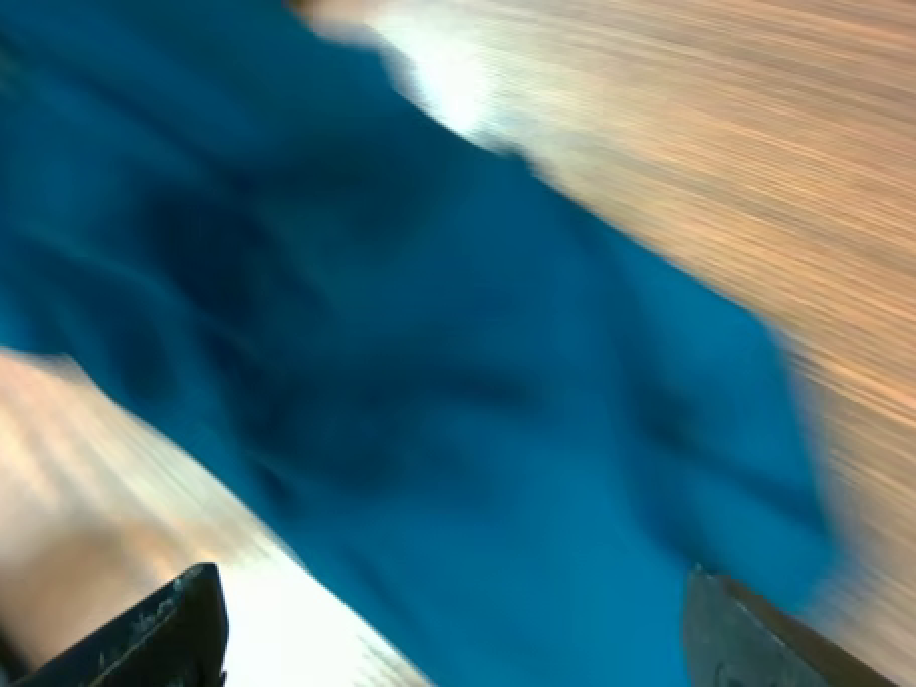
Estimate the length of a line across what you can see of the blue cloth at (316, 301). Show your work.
True size ~ 22.1 cm
Edges: (197, 458), (447, 131)
Size in the image = sqrt((447 - 197)**2 + (458 - 131)**2) = 412 px
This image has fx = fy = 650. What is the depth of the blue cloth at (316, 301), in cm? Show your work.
Depth = focal length * true size / size in the image = 650 * 22.1 / 412 = 34.9 cm
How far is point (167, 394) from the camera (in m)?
0.355
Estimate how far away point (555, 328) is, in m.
0.296
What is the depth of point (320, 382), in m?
0.341
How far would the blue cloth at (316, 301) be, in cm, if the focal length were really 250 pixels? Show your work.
Depth = focal length * true size / size in the image = 250 * 22.1 / 412 = 13.4 cm
